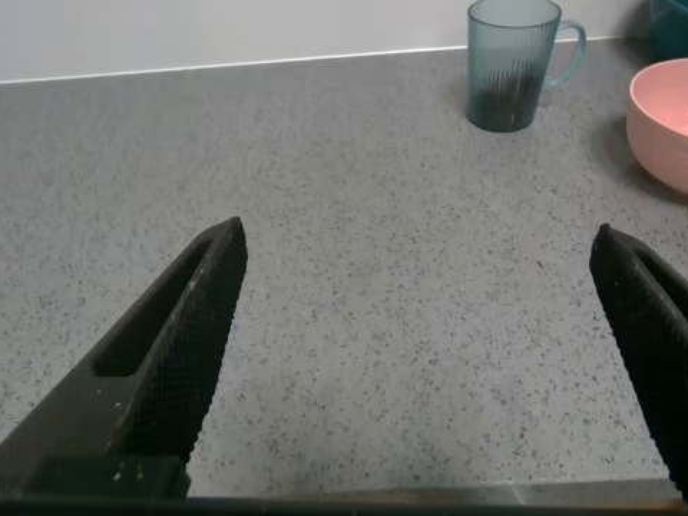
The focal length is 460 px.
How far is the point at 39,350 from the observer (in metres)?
0.336

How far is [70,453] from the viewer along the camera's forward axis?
0.065 m

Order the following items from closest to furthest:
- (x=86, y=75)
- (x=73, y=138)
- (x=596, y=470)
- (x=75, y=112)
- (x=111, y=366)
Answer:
(x=111, y=366), (x=596, y=470), (x=73, y=138), (x=75, y=112), (x=86, y=75)

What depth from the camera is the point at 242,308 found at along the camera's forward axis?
1.120ft

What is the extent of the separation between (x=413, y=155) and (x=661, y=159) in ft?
0.698

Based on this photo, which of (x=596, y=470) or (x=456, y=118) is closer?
(x=596, y=470)

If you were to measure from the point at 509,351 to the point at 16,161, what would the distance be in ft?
1.775

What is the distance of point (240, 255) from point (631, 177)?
0.406 metres

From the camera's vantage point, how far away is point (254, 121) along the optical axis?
0.533 meters

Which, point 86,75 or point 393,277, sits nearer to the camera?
point 393,277

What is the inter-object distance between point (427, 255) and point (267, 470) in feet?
0.622

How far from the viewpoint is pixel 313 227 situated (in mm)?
396

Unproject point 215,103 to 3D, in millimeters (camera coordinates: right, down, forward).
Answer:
(-154, -187, 571)

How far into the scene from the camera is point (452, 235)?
14.62 inches

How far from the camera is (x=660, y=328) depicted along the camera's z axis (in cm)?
8.6

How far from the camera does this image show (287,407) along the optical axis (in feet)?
0.928

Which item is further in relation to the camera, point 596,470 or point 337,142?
point 337,142

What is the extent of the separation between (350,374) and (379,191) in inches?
7.37

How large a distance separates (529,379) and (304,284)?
17.1 centimetres

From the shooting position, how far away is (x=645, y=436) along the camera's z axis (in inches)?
9.64

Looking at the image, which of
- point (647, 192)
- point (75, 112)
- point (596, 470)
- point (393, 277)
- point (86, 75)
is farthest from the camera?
point (86, 75)

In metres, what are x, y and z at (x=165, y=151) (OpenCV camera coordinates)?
(-0.189, -0.114, 0.506)

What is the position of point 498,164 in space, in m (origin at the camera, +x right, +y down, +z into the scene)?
(0.147, -0.089, 0.430)
